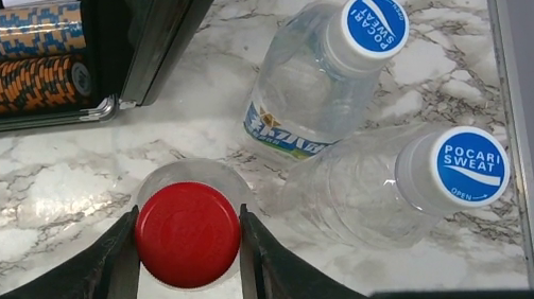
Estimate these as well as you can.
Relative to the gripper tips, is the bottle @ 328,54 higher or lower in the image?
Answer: higher
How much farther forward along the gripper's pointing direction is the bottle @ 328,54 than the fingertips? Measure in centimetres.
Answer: 7.3 cm
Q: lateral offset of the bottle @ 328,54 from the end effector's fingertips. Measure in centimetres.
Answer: right: 5.9 cm
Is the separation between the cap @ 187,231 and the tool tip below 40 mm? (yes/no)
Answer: yes
